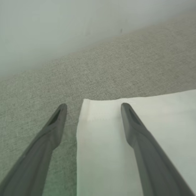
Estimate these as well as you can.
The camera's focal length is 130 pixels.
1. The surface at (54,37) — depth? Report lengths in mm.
301 millimeters
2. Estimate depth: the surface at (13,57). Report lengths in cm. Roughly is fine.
29 centimeters
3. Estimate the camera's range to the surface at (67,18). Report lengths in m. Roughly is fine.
0.28 meters
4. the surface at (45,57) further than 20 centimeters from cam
yes
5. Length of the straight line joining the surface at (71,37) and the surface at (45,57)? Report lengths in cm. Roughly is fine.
8 centimeters
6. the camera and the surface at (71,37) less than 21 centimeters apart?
no
